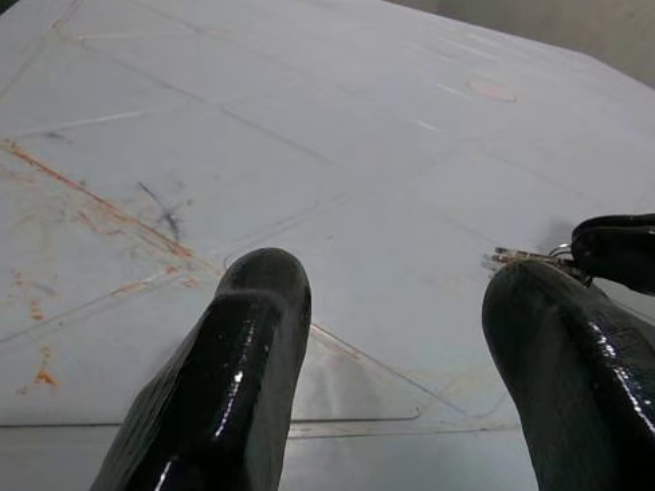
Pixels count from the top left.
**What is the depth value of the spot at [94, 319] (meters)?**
0.162 meters.

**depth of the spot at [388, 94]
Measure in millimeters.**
408 millimeters.

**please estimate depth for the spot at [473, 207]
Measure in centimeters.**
27.9 centimeters.

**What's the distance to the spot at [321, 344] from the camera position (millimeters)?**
174 millimeters.

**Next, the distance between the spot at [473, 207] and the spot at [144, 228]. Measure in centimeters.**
16.3 centimeters.

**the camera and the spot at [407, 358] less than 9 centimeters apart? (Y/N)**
N.

